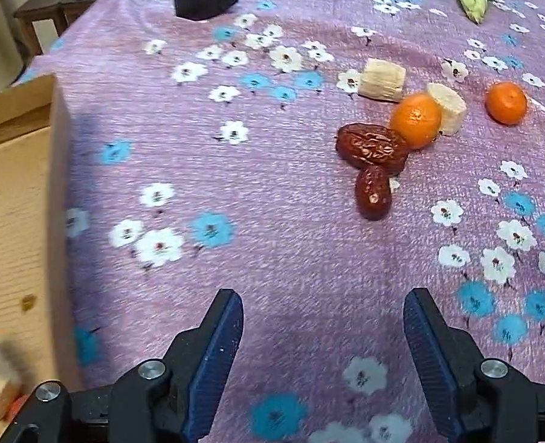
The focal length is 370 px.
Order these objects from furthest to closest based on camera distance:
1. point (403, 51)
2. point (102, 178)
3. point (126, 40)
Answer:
point (126, 40)
point (403, 51)
point (102, 178)

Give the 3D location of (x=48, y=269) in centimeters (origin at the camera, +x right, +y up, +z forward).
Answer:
(-9.8, -2.2, 14.0)

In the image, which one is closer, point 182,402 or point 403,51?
point 182,402

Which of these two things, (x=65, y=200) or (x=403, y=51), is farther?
(x=403, y=51)

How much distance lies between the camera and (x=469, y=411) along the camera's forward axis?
0.065m

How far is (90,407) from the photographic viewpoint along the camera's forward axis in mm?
74

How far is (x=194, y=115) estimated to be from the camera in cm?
24.9

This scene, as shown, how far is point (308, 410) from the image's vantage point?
15.0cm

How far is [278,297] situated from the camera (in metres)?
0.180

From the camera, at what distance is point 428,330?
0.092 metres

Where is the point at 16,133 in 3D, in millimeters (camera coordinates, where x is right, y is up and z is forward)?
(-194, 61, 225)

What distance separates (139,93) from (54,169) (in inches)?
4.43

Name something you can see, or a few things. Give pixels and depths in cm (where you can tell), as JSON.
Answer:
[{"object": "cardboard tray", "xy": [60, 143], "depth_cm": 19.4}, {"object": "glossy orange", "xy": [416, 119], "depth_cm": 20.7}, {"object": "small red tomato", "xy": [16, 406]}]

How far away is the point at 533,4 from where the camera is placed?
39.6cm

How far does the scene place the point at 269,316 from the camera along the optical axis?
0.574ft

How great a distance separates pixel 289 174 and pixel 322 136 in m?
0.039

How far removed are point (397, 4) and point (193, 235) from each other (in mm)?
342

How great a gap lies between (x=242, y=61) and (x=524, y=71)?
274 mm
